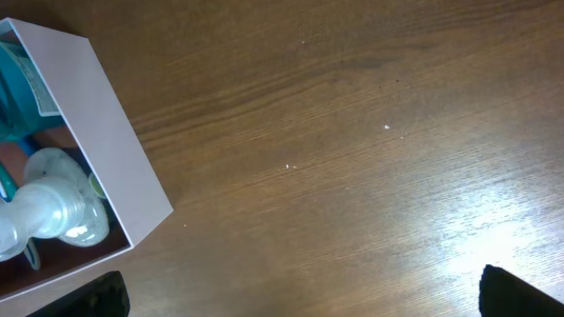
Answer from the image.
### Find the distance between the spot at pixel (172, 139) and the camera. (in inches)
13.9 inches

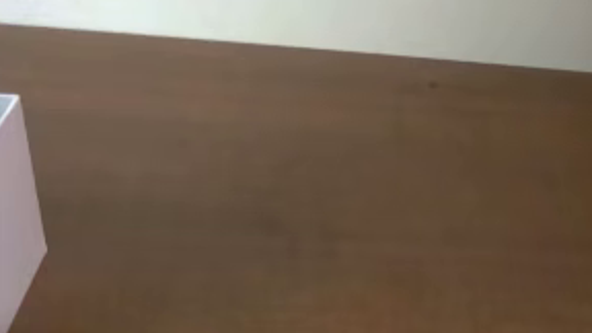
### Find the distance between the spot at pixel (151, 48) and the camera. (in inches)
23.7 inches

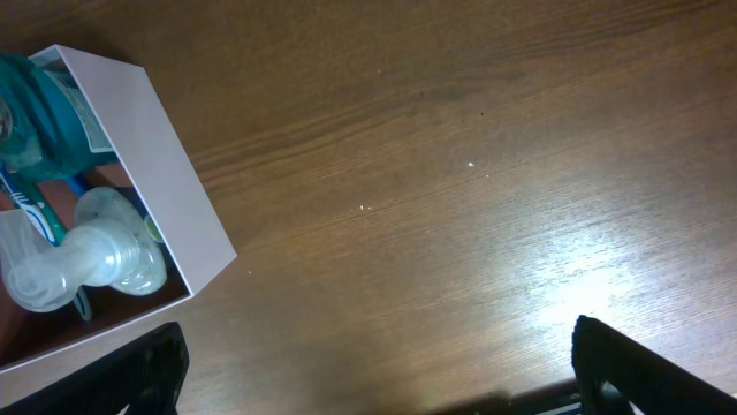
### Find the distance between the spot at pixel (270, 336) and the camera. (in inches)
15.0 inches

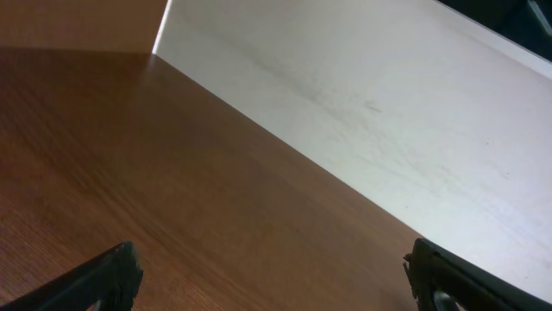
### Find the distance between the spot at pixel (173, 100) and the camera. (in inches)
21.3 inches

